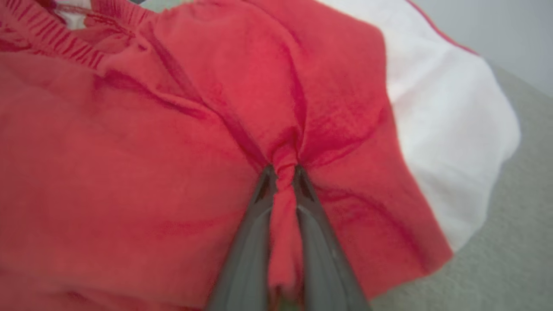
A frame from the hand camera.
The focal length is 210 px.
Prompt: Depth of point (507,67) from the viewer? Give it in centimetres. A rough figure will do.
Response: 11

